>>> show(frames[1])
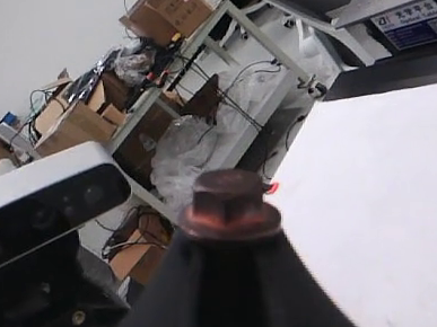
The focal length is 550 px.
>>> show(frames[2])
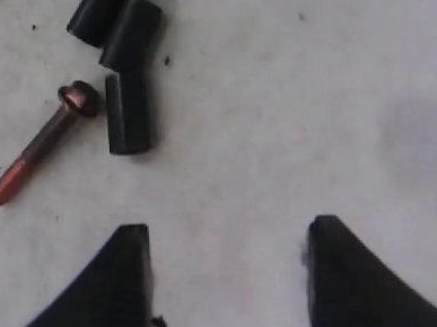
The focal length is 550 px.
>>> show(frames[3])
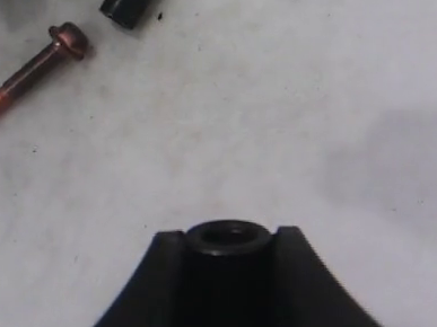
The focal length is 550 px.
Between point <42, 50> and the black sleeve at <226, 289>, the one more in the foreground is the black sleeve at <226, 289>.
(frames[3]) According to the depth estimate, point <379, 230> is 0.24 meters from the camera.
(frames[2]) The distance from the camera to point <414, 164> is 0.21 meters.
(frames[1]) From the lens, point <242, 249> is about 0.10 meters away.
